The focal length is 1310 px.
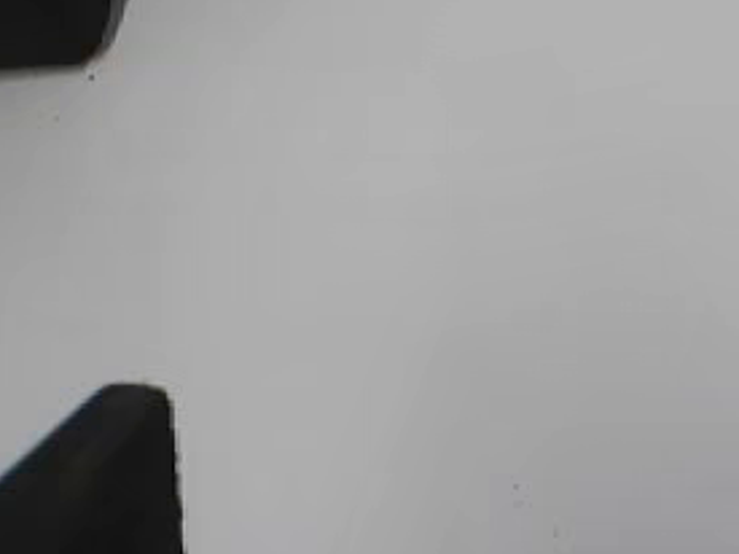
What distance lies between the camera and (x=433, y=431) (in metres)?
0.374

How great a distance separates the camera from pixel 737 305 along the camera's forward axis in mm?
388

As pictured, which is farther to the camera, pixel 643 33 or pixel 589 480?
pixel 643 33

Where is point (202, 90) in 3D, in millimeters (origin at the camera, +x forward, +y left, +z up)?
(440, 55, 62)

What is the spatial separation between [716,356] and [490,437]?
2.80 inches

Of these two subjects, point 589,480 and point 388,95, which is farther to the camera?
point 388,95

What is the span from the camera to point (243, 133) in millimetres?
430

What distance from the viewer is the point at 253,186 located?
16.51 inches

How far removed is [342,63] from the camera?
44.3 cm

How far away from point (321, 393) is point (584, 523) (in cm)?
8.3

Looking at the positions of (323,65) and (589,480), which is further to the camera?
(323,65)

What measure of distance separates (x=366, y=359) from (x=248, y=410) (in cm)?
3.6

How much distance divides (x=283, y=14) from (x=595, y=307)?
6.04 inches

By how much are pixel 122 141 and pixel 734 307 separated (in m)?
0.200

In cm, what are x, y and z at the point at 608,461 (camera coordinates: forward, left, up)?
(36.6, -6.7, -5.1)

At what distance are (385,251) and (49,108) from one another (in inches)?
4.83

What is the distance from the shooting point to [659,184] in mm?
412

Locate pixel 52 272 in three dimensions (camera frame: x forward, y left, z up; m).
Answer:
(0.407, 0.094, 0.002)

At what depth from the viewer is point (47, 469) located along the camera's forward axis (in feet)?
0.337

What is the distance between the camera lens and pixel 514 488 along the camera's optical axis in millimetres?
364

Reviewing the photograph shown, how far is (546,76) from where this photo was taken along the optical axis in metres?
0.436
